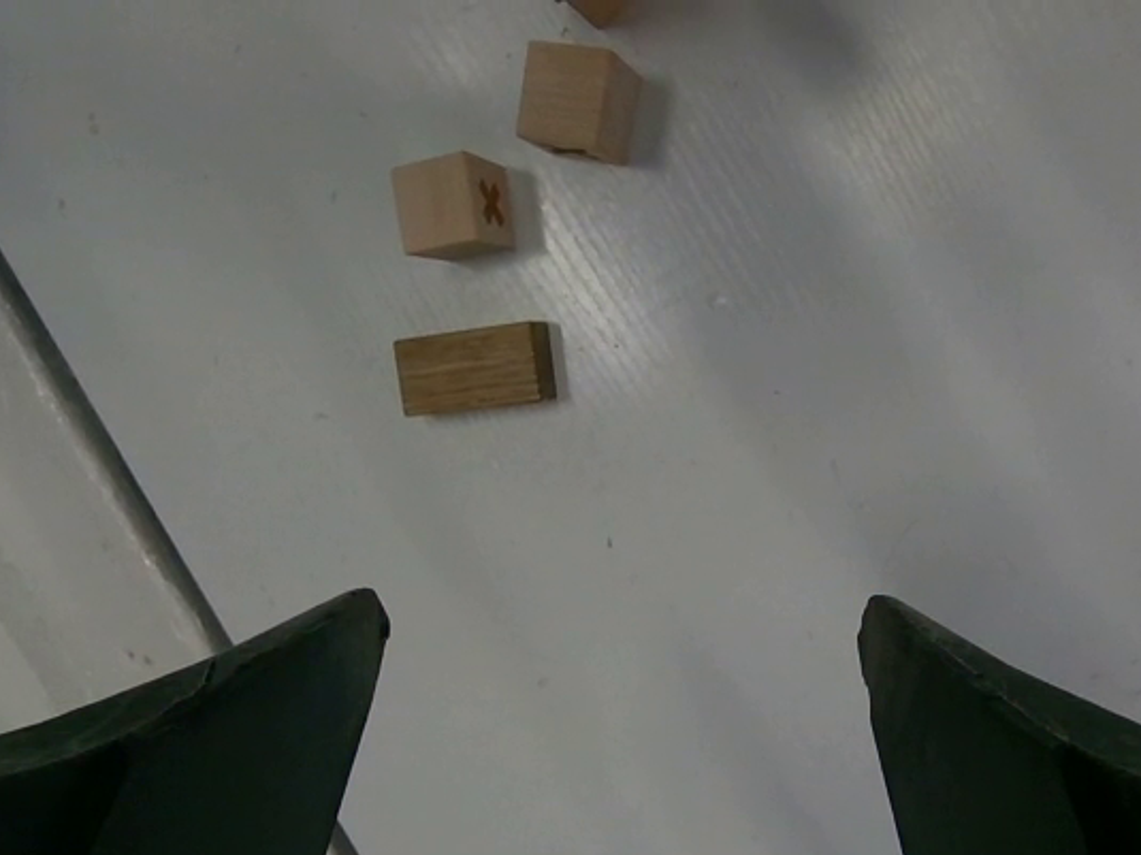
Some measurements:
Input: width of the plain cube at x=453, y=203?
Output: 1.5 inches.
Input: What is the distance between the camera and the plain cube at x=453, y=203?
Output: 11.2 inches.
